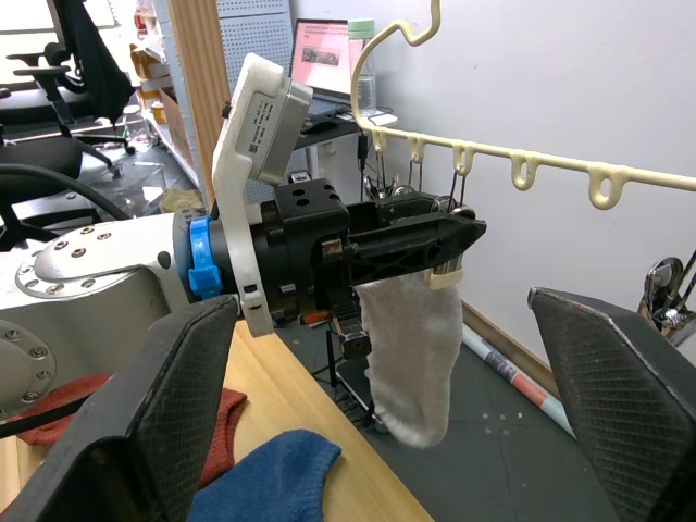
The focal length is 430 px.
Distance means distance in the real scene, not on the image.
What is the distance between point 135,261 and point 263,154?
63mm

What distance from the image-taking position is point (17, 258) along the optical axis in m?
0.17

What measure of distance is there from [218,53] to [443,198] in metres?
0.33

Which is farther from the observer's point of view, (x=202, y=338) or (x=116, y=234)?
(x=116, y=234)

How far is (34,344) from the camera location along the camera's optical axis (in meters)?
0.16

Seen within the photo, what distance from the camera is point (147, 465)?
2.42 inches

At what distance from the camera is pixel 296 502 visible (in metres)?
0.29

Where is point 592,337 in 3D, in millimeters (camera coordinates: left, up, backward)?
(-47, -14, -81)

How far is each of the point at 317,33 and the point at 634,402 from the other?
1421 mm

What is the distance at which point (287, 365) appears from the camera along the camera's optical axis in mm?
401

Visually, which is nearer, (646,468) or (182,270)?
(646,468)

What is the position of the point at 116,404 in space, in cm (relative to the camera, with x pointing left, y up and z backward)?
(3.4, -2.0, -6.2)

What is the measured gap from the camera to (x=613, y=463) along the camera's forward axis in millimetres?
73

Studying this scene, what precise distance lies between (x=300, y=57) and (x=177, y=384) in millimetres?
1469

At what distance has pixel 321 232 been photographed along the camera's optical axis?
173 millimetres

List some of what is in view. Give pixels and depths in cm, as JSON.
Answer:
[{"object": "sock", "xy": [408, 347], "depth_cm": 27.1}]

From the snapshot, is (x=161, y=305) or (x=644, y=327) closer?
(x=644, y=327)

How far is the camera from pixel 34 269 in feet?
0.54
